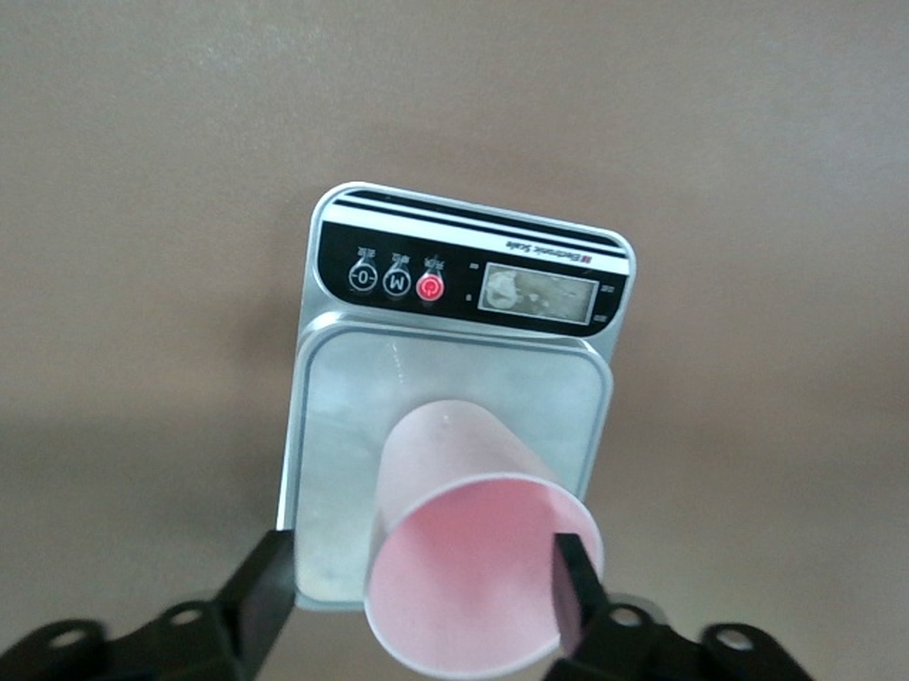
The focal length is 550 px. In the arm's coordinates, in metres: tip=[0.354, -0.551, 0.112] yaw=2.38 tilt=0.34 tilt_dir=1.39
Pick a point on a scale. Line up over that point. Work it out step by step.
Scale: pixel (450, 369)
Where the gripper would land: (403, 446)
Offset right in the picture ~ 0.025 m
Offset up in the picture ~ 0.019 m
Picture right, in the arm's axes = (cos(yaw), sin(yaw)) = (cos(2.38), sin(2.38)) = (-0.724, 0.690)
Picture up, in the arm's axes = (-sin(yaw), cos(yaw)) = (-0.690, -0.724)
Move = offset right * picture right + offset up * picture up = 0.025 * (-0.724, 0.690) + 0.019 * (-0.690, -0.724) = (-0.031, 0.003) m
Goal = tip + move = (0.354, -0.551) + (-0.031, 0.003) = (0.323, -0.548) m
Distance to move = sqrt((-0.031)**2 + 0.003**2) = 0.031 m
Lined up to begin with (within 0.02 m)? 0.031 >= 0.02, so no
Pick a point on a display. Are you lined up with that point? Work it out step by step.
Display: pixel (533, 290)
Where the gripper would land: (403, 446)
Offset right in the picture ~ 0.066 m
Offset up in the picture ~ 0.050 m
Picture right, in the arm's axes = (cos(yaw), sin(yaw)) = (cos(2.38), sin(2.38)) = (-0.724, 0.690)
Picture up, in the arm's axes = (-sin(yaw), cos(yaw)) = (-0.690, -0.724)
Move = offset right * picture right + offset up * picture up = 0.066 * (-0.724, 0.690) + 0.050 * (-0.690, -0.724) = (-0.082, 0.009) m
Goal = tip + move = (0.354, -0.551) + (-0.082, 0.009) = (0.272, -0.542) m
Distance to move = sqrt((-0.082)**2 + 0.009**2) = 0.082 m
Lined up (within 0.02 m)? 0.082 >= 0.02, so no
